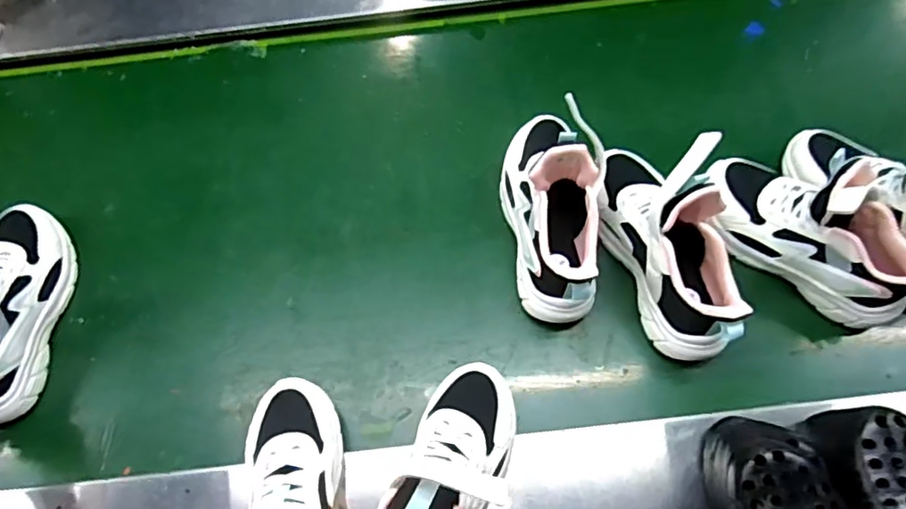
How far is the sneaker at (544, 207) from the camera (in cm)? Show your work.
Opposite edges: (551, 115), (546, 325)
Real span across the line of sight ≈ 22.1 cm
Span in the image = sqrt((551 - 546)^2 + (325 - 115)^2) = 210 px
Focal length ≈ 580 px
Distance from the camera = focal length * real span / span in the image = 580 * 22.1 / 210 = 61.0 cm
